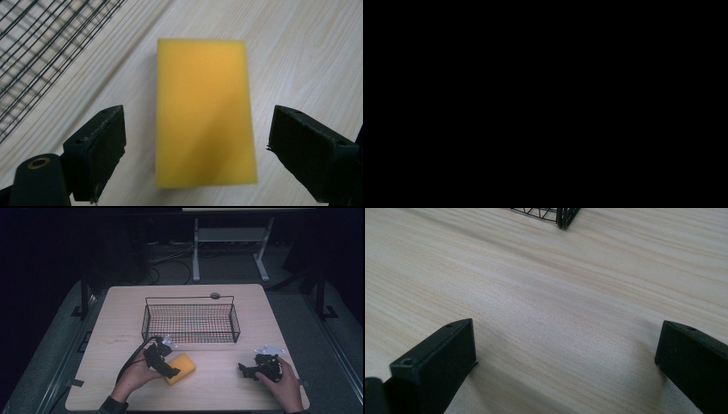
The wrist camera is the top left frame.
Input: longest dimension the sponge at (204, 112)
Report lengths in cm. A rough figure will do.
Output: ~10 centimeters
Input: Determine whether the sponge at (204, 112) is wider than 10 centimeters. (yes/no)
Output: no
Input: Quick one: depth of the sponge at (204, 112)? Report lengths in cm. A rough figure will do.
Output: ~13 centimeters
